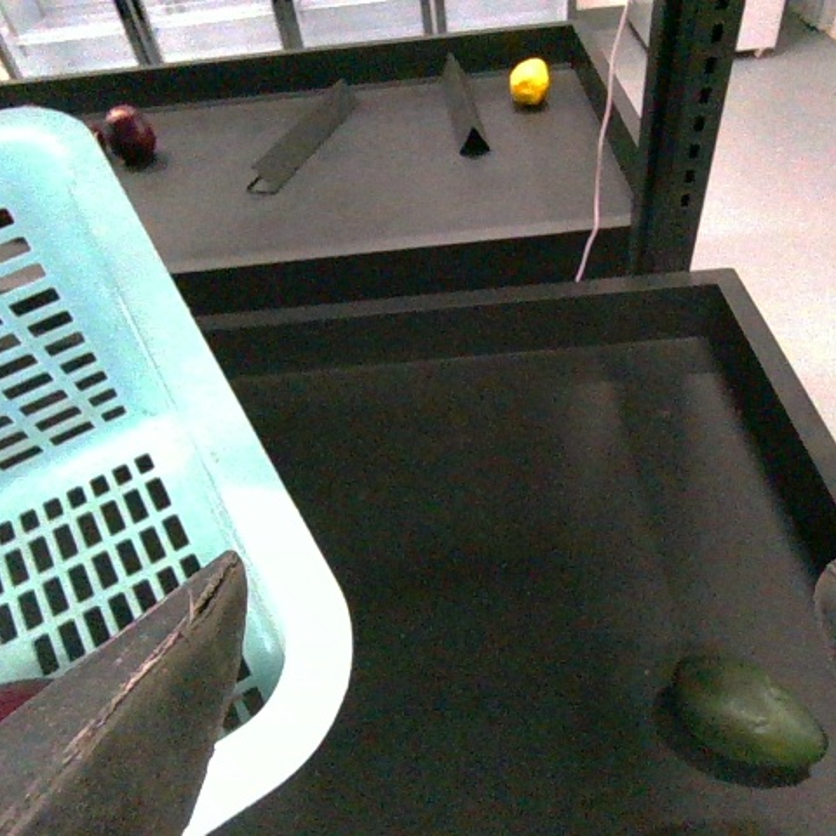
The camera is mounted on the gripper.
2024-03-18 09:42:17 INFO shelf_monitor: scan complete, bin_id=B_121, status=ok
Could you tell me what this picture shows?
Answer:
A gripper's view of black display trays holding a few scattered pieces of what look like produce, with a pale plastic basket on the left.
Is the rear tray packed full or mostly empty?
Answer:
Mostly empty
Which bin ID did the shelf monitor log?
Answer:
B_121
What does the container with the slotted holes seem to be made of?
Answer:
Plastic
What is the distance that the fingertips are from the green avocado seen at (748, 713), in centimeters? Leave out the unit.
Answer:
40.2
